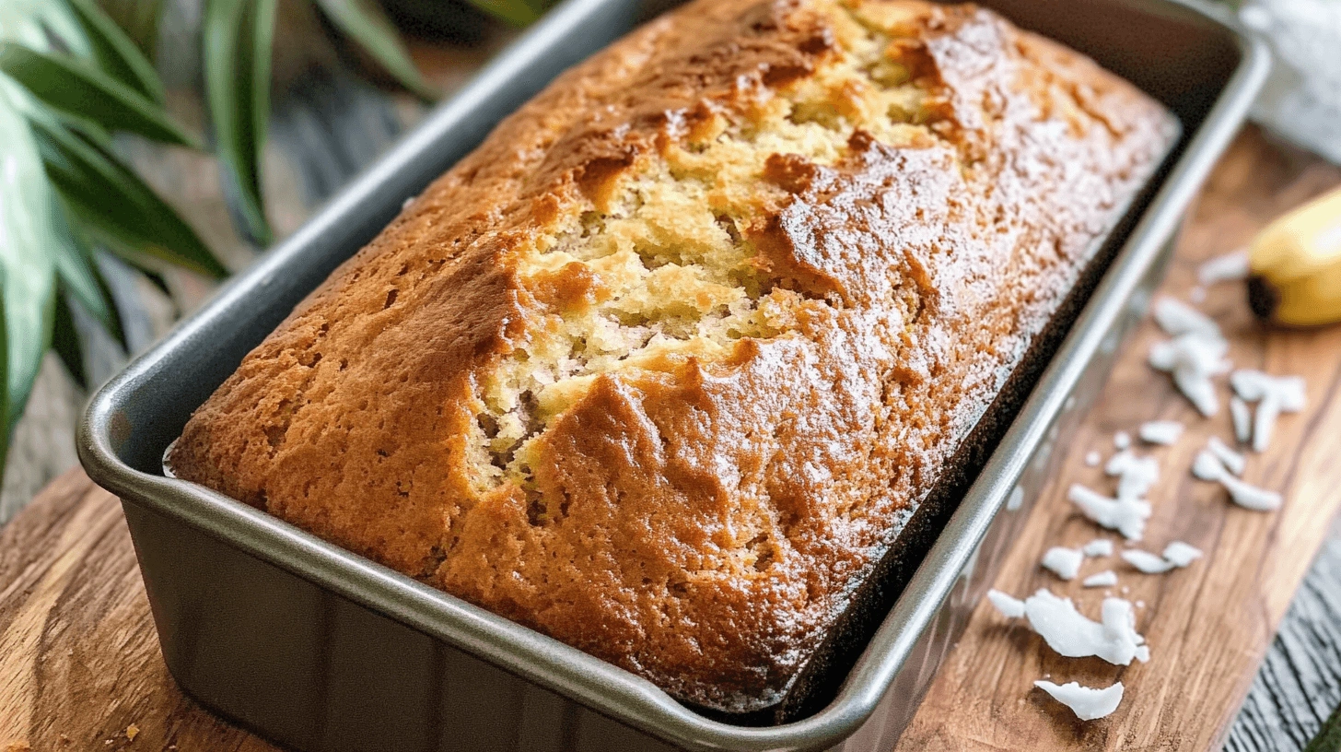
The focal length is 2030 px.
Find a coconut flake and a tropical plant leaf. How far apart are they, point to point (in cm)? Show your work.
Coconut flake: at (1085, 630), depth ≈ 36.4 cm
Tropical plant leaf: at (118, 202), depth ≈ 41.7 cm
Difference in the image plane ≈ 20.4 cm
Depth difference = 41.7 − 36.4 = 5.3 cm
Total distance = √(difference in the image plane² + depth difference²) = √(20.4² + 5.3²) = 21.1 cm
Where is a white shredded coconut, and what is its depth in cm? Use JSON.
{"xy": [1085, 699], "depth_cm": 34.9}
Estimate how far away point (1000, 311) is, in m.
0.364
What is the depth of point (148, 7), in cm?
47.9
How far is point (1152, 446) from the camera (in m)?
0.410
